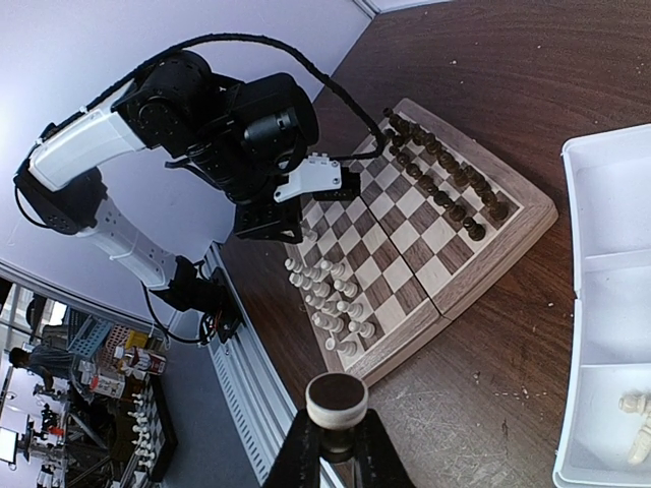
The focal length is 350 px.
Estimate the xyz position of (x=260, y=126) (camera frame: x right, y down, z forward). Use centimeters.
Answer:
(-5.9, -9.7, 27.8)

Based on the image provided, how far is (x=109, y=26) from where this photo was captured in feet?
1.70

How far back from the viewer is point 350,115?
59.9 cm

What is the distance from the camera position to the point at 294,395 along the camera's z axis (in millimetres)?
422

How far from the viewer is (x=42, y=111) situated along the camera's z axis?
1.691 ft

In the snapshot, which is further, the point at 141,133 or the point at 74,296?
the point at 74,296

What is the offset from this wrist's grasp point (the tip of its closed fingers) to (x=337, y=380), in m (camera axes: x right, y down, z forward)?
(0.000, -0.019, -0.009)

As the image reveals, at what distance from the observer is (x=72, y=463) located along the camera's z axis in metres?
2.18

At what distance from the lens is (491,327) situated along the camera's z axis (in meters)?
0.28

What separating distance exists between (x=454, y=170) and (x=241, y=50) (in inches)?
23.42

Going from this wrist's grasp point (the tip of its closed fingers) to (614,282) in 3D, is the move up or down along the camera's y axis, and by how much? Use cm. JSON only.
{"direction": "up", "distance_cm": 2.2}

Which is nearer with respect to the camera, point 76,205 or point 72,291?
point 76,205

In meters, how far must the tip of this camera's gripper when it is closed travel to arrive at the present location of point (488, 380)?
0.23

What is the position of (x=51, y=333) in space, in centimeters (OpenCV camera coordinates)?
(-111.0, 36.9, 102.7)

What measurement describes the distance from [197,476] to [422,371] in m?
0.49

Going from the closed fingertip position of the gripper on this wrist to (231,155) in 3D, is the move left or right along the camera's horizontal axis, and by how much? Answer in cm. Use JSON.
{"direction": "left", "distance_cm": 9.4}

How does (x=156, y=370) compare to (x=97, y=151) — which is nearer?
(x=97, y=151)

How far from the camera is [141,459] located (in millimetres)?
625

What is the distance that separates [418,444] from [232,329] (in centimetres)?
40.3

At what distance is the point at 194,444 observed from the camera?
545mm

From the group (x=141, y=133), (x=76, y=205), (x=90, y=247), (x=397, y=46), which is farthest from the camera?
(x=90, y=247)

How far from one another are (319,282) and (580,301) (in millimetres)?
308

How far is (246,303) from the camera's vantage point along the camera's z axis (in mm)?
600

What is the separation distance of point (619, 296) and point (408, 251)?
0.21 meters

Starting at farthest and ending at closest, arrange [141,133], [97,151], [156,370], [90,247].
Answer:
[156,370] > [90,247] > [97,151] > [141,133]

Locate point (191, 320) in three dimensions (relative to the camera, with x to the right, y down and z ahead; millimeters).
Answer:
(-323, 185, 747)

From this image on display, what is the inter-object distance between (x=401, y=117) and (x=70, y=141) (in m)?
0.41
